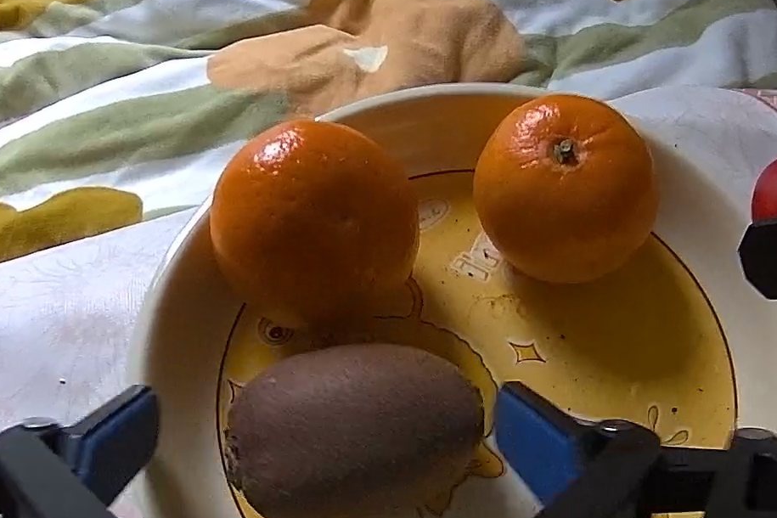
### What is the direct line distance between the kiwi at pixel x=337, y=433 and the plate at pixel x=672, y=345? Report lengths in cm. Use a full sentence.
A string stretched from the kiwi at pixel x=337, y=433 to the plate at pixel x=672, y=345 would measure 11.3 cm.

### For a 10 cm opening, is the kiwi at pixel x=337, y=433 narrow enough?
yes

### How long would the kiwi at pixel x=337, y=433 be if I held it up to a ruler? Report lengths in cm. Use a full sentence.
At its longest, the kiwi at pixel x=337, y=433 measures roughly 6.6 cm.

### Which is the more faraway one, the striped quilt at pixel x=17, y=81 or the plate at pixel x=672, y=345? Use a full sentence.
Of the striped quilt at pixel x=17, y=81 and the plate at pixel x=672, y=345, the camera is farther from the striped quilt.

